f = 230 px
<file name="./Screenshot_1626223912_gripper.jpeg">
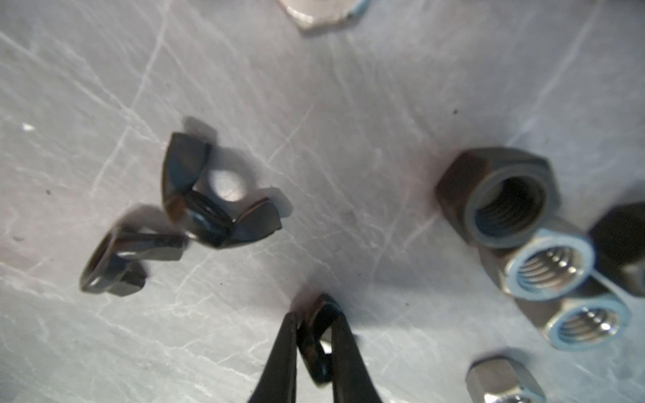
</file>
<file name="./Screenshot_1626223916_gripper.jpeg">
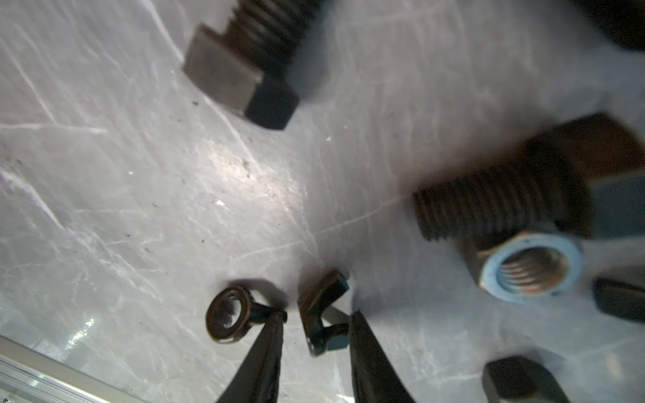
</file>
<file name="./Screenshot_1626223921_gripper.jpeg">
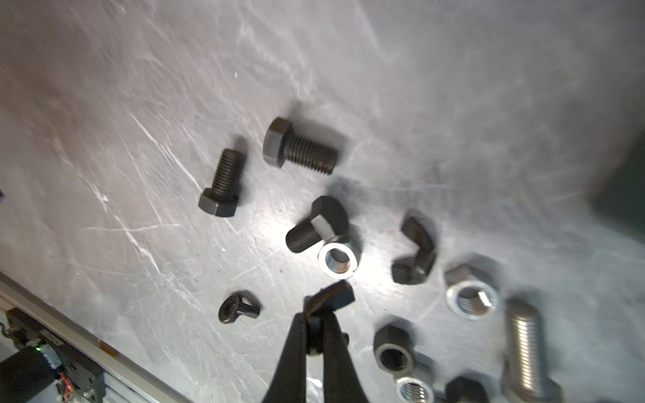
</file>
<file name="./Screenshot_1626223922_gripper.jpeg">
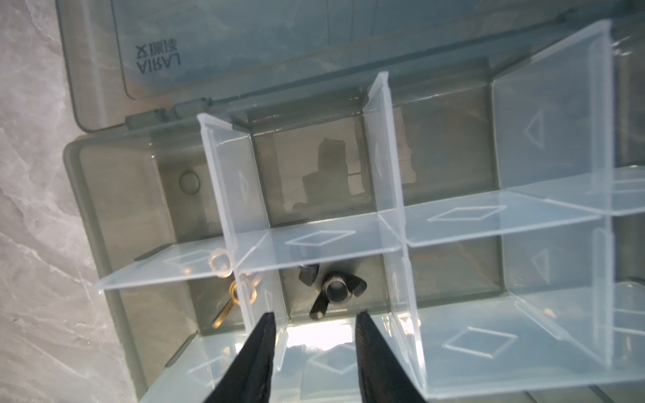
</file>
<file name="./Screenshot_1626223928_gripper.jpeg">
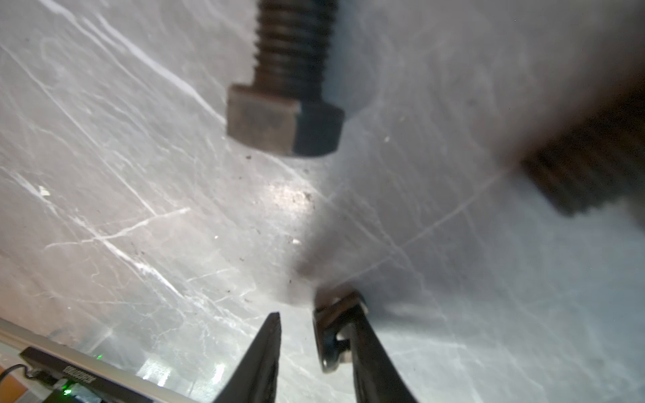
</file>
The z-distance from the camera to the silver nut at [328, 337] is four inches.
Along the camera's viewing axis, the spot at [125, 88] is three inches out.
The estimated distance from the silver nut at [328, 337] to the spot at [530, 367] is three inches.
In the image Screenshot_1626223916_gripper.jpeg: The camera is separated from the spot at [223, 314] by four inches.
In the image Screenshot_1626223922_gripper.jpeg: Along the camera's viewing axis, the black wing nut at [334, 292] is six inches out.
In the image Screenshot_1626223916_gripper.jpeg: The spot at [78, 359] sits seven inches from the camera.
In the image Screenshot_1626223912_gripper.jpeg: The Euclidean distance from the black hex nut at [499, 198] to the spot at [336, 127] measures two inches.
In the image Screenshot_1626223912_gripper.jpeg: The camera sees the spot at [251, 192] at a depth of three inches.
